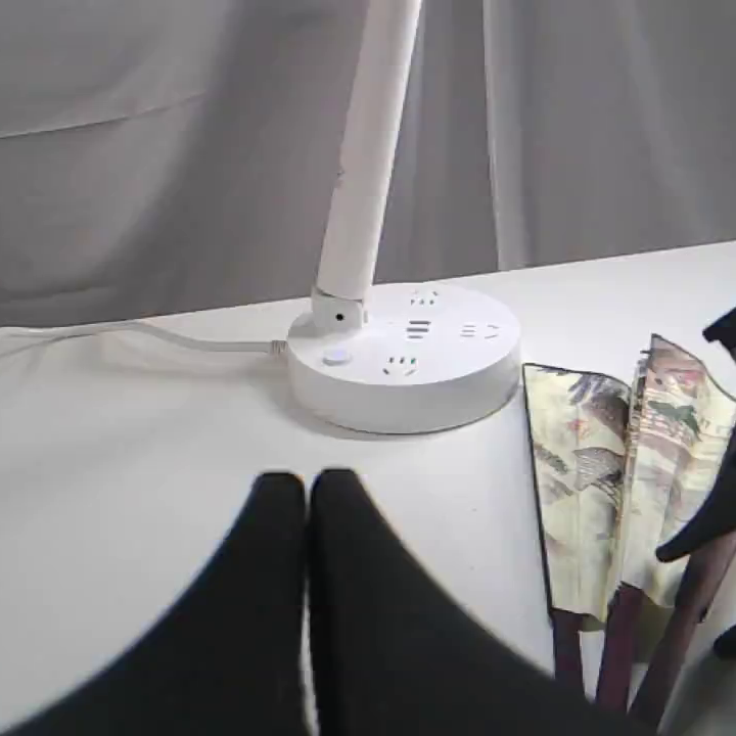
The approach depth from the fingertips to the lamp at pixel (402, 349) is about 0.408 m.
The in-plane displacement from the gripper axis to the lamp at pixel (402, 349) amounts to 0.068 m to the right and 0.139 m down.
